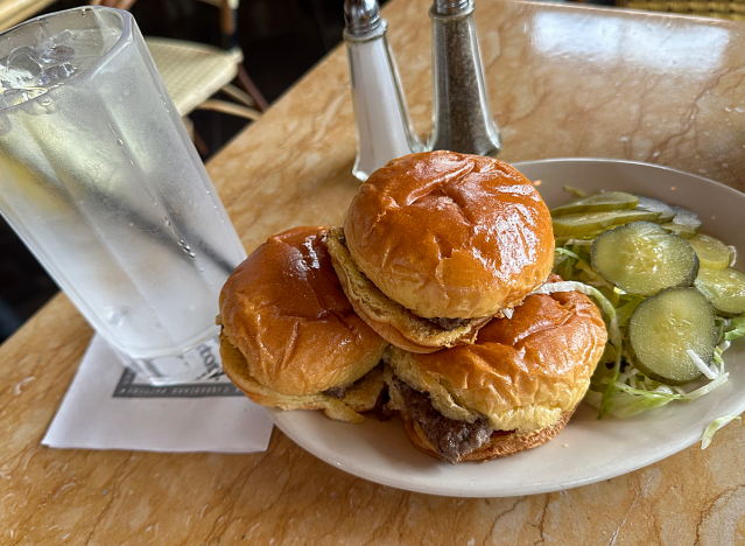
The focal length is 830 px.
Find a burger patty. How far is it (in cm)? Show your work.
Location: (443, 426)
Endpoints: (393, 384), (479, 447)
Size in pixels = √((479 − 393)² + (447 − 384)²) = 107 px
Physical size ≈ 3.6 cm
Distance = focal length × physical size / size in pixels = 830 × 3.6 / 107 = 27.9 cm
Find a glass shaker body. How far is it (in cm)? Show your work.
Location: (378, 104)
Endpoints: (370, 33), (384, 165)
Size in pixels = √((384 − 370)² + (165 − 33)²) = 133 px
Physical size ≈ 6.4 cm
Distance = focal length × physical size / size in pixels = 830 × 6.4 / 133 = 39.9 cm
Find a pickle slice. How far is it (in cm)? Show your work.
Location: (644, 258)
Endpoints: (592, 251), (697, 266)
Size in pixels = √((697 − 592)² + (266 − 251)²) = 106 px
Physical size ≈ 4.1 cm
Distance = focal length × physical size / size in pixels = 830 × 4.1 / 106 = 32.1 cm
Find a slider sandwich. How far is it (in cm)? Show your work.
Location: (441, 247)
Endpoints: (343, 285), (546, 208)
Size in pixels = √((546 − 343)² + (285 − 208)²) = 217 px
Physical size ≈ 7.2 cm
Distance = focal length × physical size / size in pixels = 830 × 7.2 / 217 = 27.5 cm
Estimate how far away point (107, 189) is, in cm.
29.9
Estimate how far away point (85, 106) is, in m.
0.280
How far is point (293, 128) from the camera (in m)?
0.490
